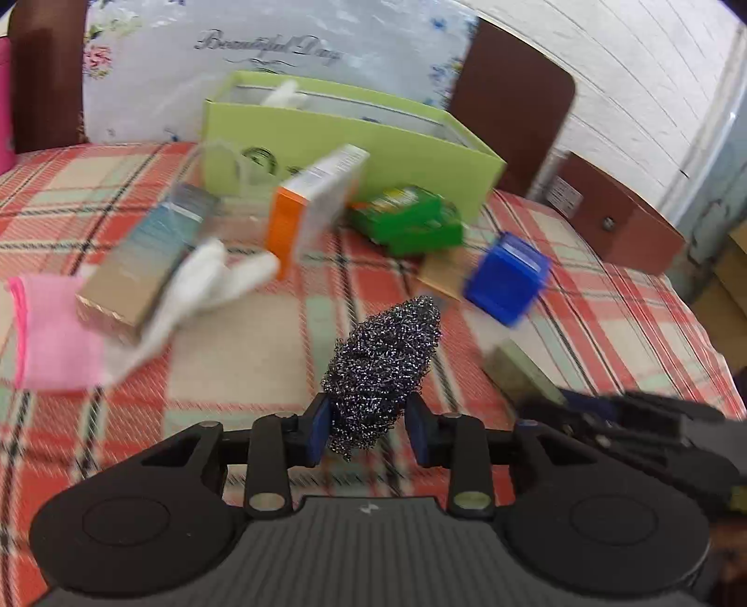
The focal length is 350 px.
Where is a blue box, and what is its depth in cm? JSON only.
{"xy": [509, 279], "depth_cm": 25.4}
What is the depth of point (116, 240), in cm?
20.8
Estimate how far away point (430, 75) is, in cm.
36.1
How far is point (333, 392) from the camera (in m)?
0.136
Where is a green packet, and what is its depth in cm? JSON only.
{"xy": [398, 209], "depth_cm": 25.7}
